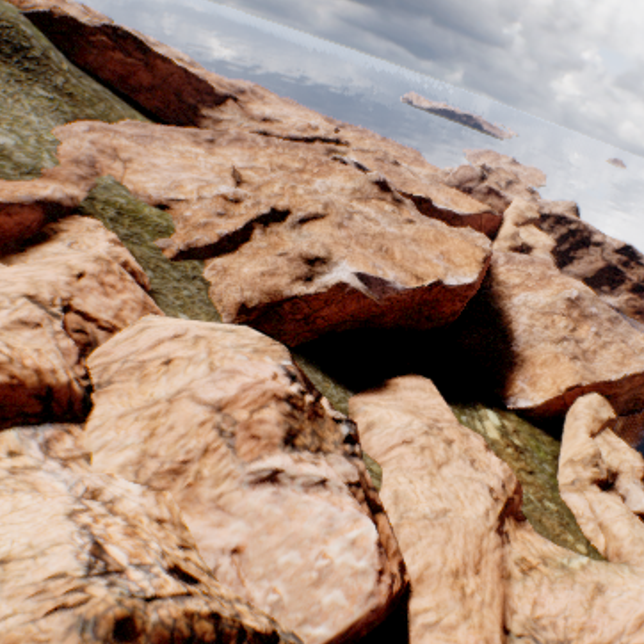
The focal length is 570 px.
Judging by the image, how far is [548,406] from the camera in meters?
49.7

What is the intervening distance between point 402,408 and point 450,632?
613 inches

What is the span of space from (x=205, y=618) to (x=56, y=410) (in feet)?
40.1

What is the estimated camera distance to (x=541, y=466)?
43.5 metres

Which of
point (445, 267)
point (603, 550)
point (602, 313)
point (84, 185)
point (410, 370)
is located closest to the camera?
point (603, 550)

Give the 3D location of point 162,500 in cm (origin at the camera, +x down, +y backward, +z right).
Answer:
(646, -2182, -549)

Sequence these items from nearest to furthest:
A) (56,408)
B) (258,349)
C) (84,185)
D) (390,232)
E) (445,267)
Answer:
(56,408), (258,349), (84,185), (445,267), (390,232)

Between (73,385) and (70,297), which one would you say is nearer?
(73,385)

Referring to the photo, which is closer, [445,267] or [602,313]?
[445,267]

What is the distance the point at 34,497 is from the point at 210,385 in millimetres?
8921

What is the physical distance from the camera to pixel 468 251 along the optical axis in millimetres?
54350

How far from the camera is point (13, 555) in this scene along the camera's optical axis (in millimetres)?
14011

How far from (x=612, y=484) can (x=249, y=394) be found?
108 ft

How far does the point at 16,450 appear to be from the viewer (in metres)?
21.5

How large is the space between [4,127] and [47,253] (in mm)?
17073

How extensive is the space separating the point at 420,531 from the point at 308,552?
7.93 meters

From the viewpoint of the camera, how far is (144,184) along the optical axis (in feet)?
159

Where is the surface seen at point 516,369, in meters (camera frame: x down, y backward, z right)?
(4.72, -54.01, 19.51)

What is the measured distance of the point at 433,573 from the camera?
25.0 meters

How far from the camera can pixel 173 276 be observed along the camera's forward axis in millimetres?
40522

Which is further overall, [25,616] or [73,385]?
[73,385]

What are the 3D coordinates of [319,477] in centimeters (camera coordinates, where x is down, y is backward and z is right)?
(621, -2298, 7)

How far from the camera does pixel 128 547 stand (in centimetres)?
1557
